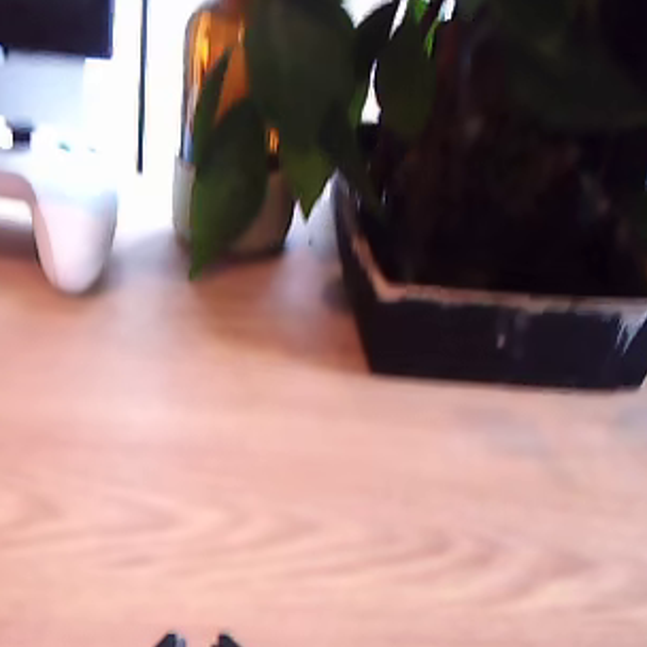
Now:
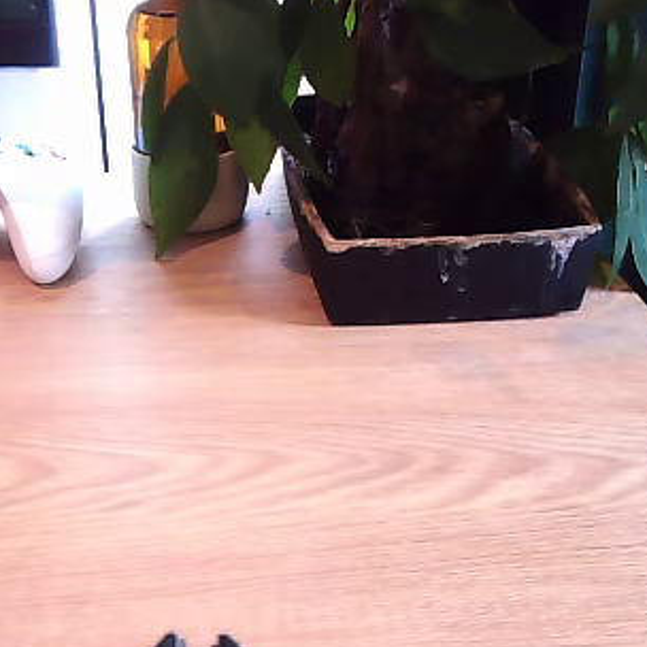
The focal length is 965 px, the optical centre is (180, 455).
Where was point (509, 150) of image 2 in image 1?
[578, 206]
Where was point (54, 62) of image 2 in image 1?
[106, 54]
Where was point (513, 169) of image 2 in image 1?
[581, 227]
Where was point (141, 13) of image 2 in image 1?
[204, 14]
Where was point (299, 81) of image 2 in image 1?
[363, 107]
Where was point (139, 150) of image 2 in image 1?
[184, 159]
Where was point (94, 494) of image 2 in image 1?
[101, 545]
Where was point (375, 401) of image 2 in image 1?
[415, 469]
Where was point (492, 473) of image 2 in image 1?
[539, 571]
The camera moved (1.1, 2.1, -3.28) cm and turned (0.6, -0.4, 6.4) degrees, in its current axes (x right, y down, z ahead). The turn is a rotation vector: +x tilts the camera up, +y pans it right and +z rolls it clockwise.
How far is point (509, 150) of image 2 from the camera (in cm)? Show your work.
In image 1: (578, 206)
Lens distortion: small
Without the rotation = (578, 206) rotated by (-0.6, 0.4, -6.4) degrees = (555, 173)
Parallax in x = 555 - 509 = 46 px
Pixels from centre = 555 - 180 = 375 px
Depth = (focal length * move right - pixels from centre * move ahead) / parallax = (965 * 1.1 - 375 * (-3.28)) / 46 = (1061.5 - (-1230)) / 46 = 2291.5 / 46 = 49.8 cm
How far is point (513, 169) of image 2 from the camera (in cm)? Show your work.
In image 1: (581, 227)
Lens distortion: small
Without the rotation = (581, 227) rotated by (-0.6, 0.4, -6.4) degrees = (560, 193)
Parallax in x = 560 - 513 = 47 px
Pixels from centre = 560 - 180 = 380 px
Depth = (focal length * move right - pixels from centre * move ahead) / parallax = (965 * 1.1 - 380 * (-3.28)) / 47 = (1061.5 - (-1246.4)) / 47 = 2307.9 / 47 = 49.1 cm
